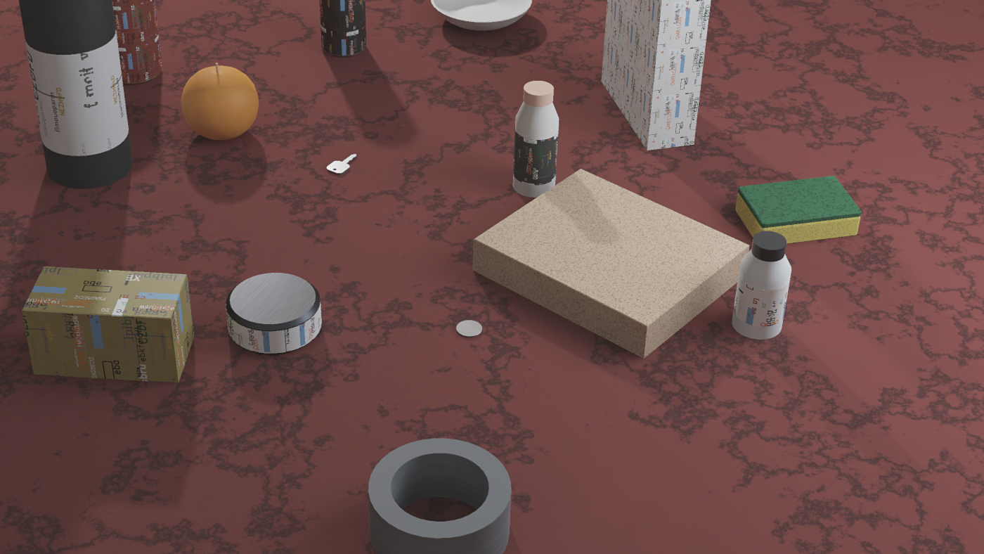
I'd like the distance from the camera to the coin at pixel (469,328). 4.8 ft
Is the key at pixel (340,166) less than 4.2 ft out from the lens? no
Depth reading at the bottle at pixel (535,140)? 5.3 ft
